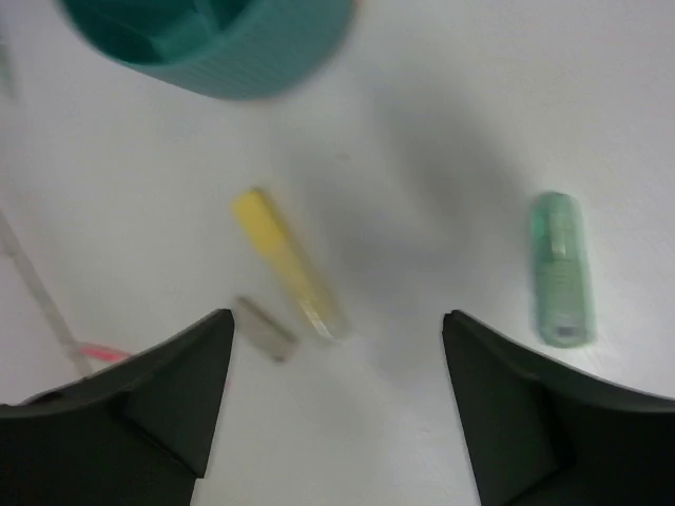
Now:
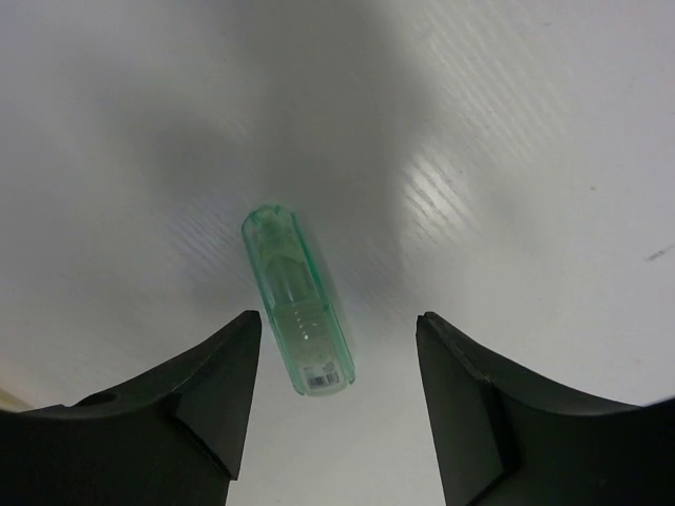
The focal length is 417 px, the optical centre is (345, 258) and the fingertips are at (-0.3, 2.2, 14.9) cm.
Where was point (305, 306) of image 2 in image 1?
[563, 266]
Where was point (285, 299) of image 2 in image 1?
[548, 258]
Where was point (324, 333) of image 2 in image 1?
[574, 290]
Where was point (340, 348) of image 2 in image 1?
[586, 306]
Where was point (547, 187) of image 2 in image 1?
out of view
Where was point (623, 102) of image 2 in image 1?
out of view
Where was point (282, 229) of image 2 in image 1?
[556, 207]
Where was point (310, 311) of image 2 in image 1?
[566, 270]
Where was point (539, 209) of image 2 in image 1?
out of view
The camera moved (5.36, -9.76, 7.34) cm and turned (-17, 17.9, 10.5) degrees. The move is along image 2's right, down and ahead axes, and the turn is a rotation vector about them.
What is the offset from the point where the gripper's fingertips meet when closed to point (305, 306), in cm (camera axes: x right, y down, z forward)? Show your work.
Same point in image 1: (563, 266)
Lens distortion: small
With the camera's turn undone = (563, 266) rotated by (17, -17.9, -10.5) degrees = (410, 118)
Parallax in y = 118 - 306 = -188 px
Pixels from centre = 118 - 258 = -140 px
Depth = (focal length * move down - pixels from centre * move ahead) / parallax = (417 * (-9.76) - (-140) * 7.34) / (-188) = (-4069.92 - (-1027.6)) / (-188) = -3042.32 / (-188) = 16.2 cm
Right of the camera = (x - centre x) * depth / focal length = (305 - 345) * 16.2 / 417 = -1.6 cm
Down from the camera = (y - centre y) * depth / focal length = (306 - 258) * 16.2 / 417 = 1.9 cm
From the fingertips = (right, down, depth) - fingertips = (-1.6, 1.9, 16.2) - (-0.3, 2.2, 14.9) = (-1.3, -0.3, 1.3) cm
Would closing now pinch that exact spot? maybe
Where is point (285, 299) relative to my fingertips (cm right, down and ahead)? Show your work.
Same point in image 1: (548, 258)
Lens distortion: small
With the camera's turn undone = (548, 258) rotated by (17, -17.9, -10.5) degrees = (396, 112)
Parallax in y = 112 - 299 = -187 px
Pixels from centre = 112 - 258 = -146 px
Depth = (focal length * move down - pixels from centre * move ahead) / parallax = (417 * (-9.76) - (-146) * 7.34) / (-187) = (-4069.92 - (-1071.64)) / (-187) = -2998.28 / (-187) = 16.0 cm
Right of the camera = (x - centre x) * depth / focal length = (285 - 345) * 16.0 / 417 = -2.3 cm
Down from the camera = (y - centre y) * depth / focal length = (299 - 258) * 16.0 / 417 = 1.6 cm
From the fingertips = (right, down, depth) - fingertips = (-2.3, 1.6, 16.0) - (-0.3, 2.2, 14.9) = (-2.0, -0.6, 1.1) cm
Would closing now pinch that exact spot? maybe
